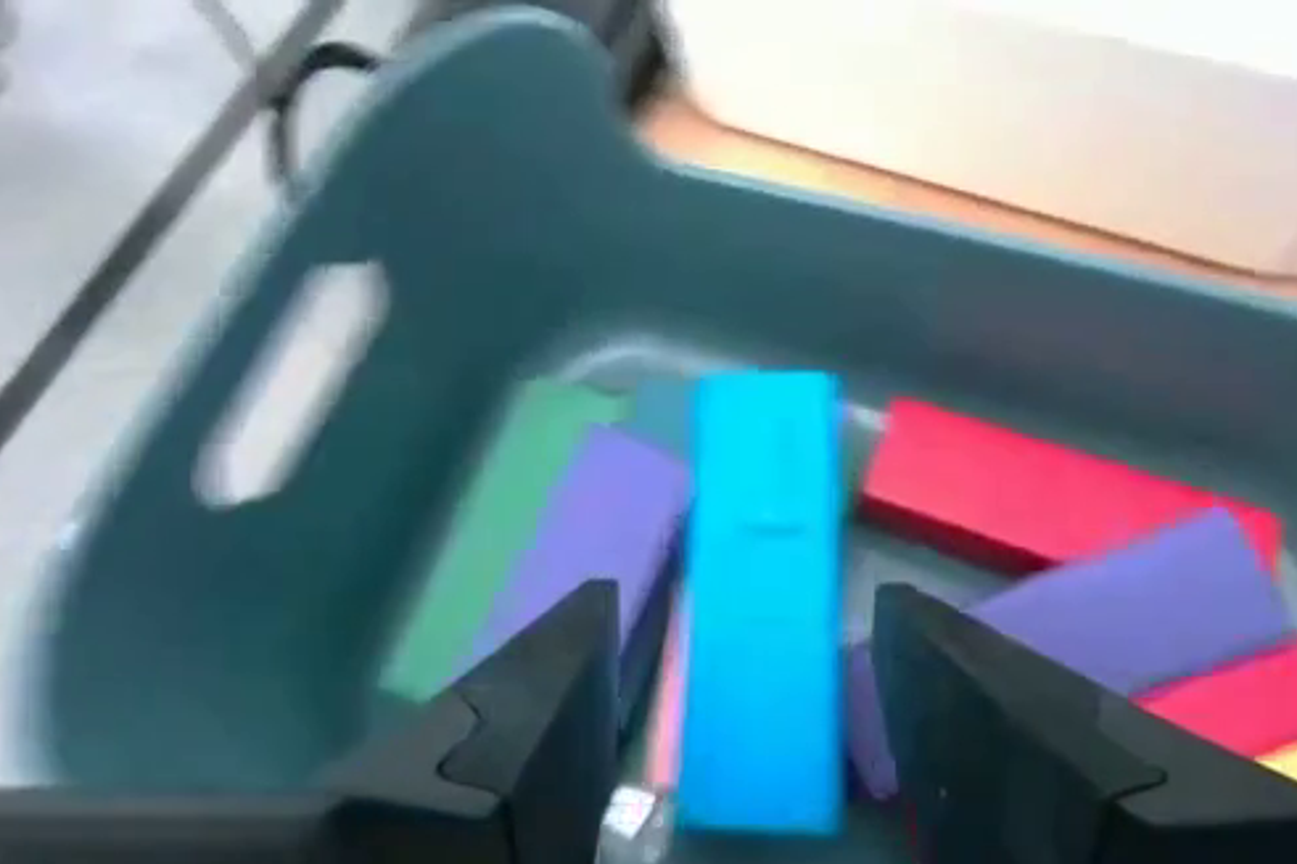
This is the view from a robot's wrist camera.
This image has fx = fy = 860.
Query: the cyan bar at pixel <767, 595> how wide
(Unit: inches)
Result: ~1.0 in.
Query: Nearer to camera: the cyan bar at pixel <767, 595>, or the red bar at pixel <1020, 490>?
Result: The cyan bar.
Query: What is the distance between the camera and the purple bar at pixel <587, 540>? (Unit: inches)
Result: ~6.0 in.
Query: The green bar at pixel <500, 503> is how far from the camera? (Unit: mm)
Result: ~176 mm.
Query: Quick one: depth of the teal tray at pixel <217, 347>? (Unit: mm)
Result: ~126 mm.
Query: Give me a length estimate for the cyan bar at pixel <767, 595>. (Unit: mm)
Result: ~73 mm.
